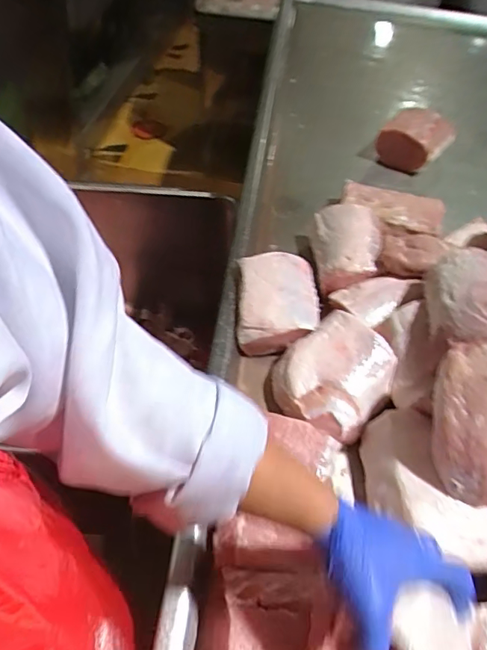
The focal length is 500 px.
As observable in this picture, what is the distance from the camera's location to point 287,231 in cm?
94.6

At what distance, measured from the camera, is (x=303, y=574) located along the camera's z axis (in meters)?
0.505

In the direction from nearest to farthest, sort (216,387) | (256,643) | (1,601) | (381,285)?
(1,601)
(216,387)
(256,643)
(381,285)

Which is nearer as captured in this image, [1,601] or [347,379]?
[1,601]

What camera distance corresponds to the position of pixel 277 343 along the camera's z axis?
0.713m

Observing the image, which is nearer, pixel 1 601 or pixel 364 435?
pixel 1 601

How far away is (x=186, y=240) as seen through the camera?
1.394 metres

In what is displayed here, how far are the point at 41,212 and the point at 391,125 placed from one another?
1070mm

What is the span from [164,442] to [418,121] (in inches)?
43.20

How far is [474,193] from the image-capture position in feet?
3.674

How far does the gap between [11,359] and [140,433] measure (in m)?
0.146

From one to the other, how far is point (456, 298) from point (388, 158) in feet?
2.190

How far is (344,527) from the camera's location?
38.3 cm

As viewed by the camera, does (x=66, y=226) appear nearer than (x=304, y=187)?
Yes

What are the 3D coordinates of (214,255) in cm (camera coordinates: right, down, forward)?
(-8.3, -20.2, 143.9)

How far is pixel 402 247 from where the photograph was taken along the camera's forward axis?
795 mm

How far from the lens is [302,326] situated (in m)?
0.703

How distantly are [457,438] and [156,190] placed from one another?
0.982 m

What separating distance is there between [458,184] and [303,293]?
2.094 ft

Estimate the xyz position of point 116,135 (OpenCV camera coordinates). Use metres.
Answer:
(-0.658, -0.984, 2.580)

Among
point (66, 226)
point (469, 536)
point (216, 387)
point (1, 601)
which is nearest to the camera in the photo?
point (1, 601)

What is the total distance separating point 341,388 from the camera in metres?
0.643

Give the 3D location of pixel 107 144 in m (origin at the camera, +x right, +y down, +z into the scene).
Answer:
(-0.698, -0.929, 2.557)
